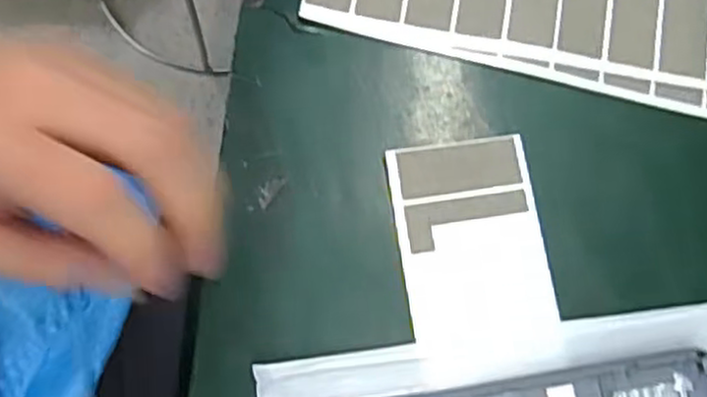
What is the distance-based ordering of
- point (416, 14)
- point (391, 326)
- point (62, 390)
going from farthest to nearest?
1. point (62, 390)
2. point (416, 14)
3. point (391, 326)

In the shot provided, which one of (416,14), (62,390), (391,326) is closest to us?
(391,326)

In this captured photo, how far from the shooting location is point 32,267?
226 mm

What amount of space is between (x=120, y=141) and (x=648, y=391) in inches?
8.36

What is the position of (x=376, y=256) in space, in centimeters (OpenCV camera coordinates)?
(0.9, 2.3, 29.1)

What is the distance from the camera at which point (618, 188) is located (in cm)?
30.5

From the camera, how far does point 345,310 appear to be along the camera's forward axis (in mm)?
285

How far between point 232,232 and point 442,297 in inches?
3.42

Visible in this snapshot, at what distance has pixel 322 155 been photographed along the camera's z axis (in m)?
0.299

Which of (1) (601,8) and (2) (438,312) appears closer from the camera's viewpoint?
(2) (438,312)

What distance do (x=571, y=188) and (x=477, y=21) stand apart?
80mm

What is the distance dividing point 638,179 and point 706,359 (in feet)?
0.240

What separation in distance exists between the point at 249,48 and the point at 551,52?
12.7 centimetres

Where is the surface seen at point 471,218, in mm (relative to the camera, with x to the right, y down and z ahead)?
(47, 8, 297)

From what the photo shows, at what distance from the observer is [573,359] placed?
0.921 ft

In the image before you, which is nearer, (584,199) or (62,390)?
(584,199)

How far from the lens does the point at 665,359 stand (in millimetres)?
281

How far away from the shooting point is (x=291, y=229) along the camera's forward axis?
0.292 meters

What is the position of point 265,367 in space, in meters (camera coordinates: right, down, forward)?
(-0.033, 0.063, 0.274)

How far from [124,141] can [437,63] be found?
15.1 cm

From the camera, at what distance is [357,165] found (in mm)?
298

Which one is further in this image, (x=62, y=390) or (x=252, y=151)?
(x=62, y=390)

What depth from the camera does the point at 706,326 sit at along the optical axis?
288mm
